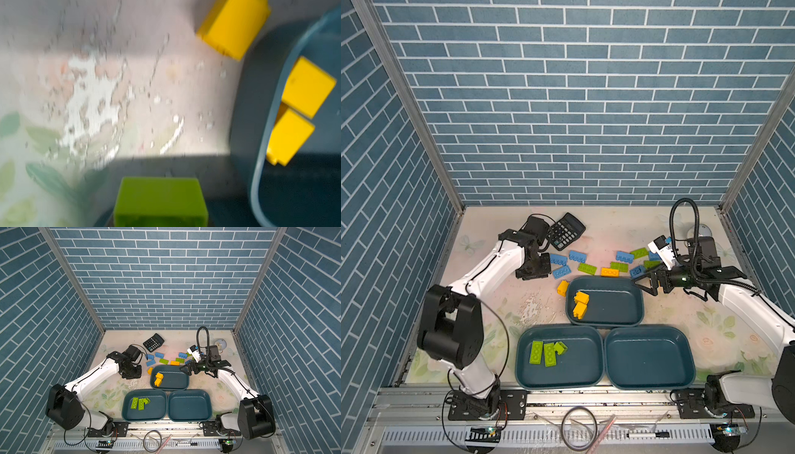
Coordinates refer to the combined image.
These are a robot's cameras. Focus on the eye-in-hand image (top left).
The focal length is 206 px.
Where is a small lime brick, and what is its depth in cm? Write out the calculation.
Pixel: (160, 216)
Edge pixels: (114, 221), (207, 221)
Size in the image = 207 − 114 = 93 px
Real size ≈ 3.1 cm
Depth = focal length × real size ÷ size in the image = 206 × 3.1 ÷ 93 = 6.9 cm
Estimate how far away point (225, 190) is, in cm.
22.3
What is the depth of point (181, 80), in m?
0.187
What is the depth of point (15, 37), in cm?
16.2
